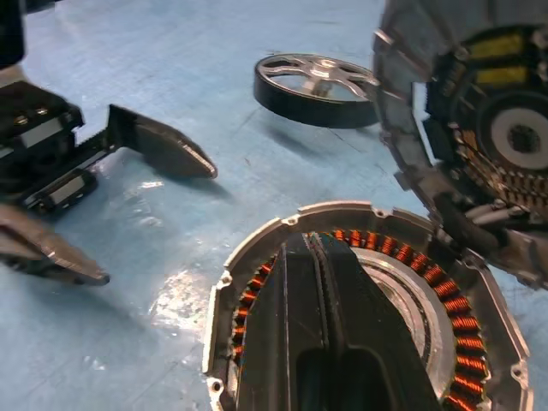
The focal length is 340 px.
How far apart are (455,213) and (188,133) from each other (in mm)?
179

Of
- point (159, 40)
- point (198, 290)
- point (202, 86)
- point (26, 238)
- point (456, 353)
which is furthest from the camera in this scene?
point (159, 40)

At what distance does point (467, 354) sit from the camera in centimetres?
10.6

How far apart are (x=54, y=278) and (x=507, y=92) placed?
166 millimetres

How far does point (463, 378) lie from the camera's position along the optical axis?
0.339 ft

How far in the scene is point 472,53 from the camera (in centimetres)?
7.7

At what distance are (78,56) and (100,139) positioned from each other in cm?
19.7

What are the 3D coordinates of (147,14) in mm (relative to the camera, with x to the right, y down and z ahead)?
(-140, -221, 387)

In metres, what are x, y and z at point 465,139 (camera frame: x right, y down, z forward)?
(0.056, -0.019, 0.095)

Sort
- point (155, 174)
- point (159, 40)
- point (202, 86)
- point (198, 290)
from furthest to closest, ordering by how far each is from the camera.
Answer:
point (159, 40) > point (202, 86) > point (155, 174) > point (198, 290)

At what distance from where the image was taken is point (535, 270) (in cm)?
9.5

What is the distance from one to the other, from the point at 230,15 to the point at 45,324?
0.34 meters

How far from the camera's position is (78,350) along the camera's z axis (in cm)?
14.5

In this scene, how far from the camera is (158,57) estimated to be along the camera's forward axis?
0.31 m

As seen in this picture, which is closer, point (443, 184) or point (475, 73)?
point (475, 73)

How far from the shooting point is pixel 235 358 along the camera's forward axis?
11.2cm

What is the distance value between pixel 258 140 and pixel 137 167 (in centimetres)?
8.0

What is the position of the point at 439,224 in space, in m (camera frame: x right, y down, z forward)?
(0.062, 0.007, 0.121)

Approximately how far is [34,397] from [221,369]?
8.7cm

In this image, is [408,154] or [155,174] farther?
[155,174]

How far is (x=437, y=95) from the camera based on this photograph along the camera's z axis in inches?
3.70

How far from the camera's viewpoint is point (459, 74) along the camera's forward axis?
0.08 meters
